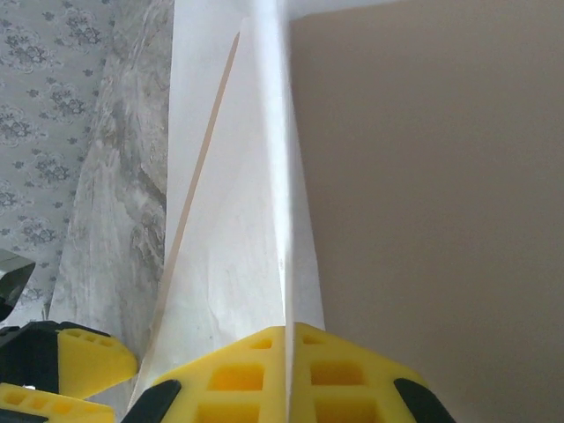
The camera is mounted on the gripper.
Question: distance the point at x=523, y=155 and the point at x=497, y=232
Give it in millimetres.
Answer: They're about 21 millimetres apart.

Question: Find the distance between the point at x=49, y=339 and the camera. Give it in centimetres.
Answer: I'd estimate 25.2 centimetres.

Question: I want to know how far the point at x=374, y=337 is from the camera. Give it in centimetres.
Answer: It's about 11.4 centimetres away.

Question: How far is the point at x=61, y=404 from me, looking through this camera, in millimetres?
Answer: Approximately 188 millimetres.

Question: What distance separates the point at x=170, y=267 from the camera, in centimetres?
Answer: I'd estimate 24.4 centimetres.

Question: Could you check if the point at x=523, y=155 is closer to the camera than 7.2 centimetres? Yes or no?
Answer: no

